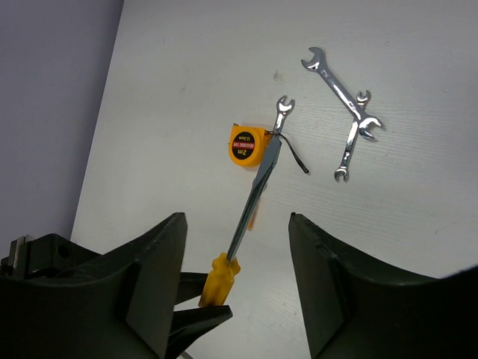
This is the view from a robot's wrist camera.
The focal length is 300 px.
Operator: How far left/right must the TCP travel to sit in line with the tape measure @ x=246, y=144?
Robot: 0.013 m right
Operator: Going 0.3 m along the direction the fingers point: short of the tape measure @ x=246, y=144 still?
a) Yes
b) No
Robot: b
